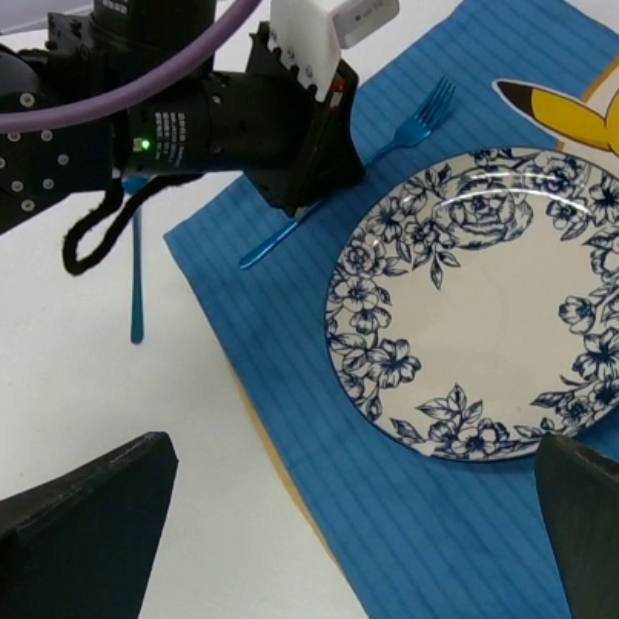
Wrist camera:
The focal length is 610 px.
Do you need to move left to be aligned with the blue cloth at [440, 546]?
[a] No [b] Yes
[a] No
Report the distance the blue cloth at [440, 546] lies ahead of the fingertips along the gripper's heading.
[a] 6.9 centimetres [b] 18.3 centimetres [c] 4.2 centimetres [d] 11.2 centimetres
[a] 6.9 centimetres
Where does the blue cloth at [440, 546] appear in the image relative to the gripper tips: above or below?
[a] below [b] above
[a] below
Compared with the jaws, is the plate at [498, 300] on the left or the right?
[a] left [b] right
[b] right
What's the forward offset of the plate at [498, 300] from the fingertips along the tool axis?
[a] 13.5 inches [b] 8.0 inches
[b] 8.0 inches
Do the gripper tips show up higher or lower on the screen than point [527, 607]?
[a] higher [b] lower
[a] higher
